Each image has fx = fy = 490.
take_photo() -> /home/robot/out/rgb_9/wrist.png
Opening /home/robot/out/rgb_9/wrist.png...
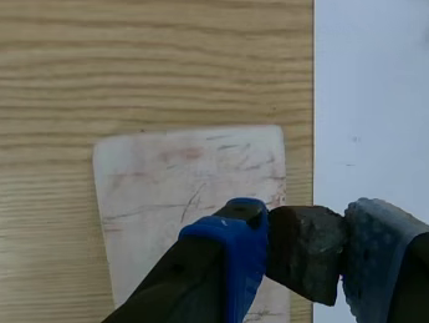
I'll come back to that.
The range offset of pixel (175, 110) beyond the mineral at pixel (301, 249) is 31 mm.
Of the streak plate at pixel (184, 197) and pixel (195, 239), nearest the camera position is pixel (195, 239).
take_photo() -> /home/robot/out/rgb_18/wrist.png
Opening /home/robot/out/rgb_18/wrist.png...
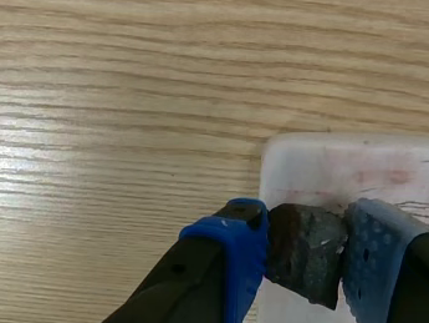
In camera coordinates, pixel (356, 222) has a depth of 123 mm.
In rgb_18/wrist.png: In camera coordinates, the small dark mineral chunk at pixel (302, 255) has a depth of 136 mm.
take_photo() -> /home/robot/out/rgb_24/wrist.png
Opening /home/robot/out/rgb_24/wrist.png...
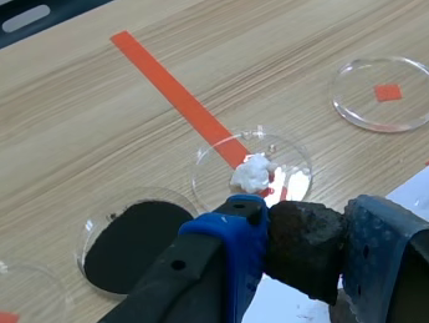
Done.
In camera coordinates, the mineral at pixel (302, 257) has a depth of 142 mm.
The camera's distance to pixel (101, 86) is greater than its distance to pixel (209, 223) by 347 mm.
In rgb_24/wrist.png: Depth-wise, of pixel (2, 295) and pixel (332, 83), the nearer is pixel (2, 295).
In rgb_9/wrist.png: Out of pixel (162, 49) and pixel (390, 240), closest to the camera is pixel (390, 240).
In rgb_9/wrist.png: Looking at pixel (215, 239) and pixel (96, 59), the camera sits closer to pixel (215, 239).
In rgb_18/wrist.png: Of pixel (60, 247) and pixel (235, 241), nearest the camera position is pixel (235, 241).
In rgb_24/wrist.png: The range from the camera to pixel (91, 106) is 448 mm.
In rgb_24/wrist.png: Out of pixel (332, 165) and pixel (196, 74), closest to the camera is pixel (332, 165).
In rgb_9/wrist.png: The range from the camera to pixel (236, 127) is 159 mm.
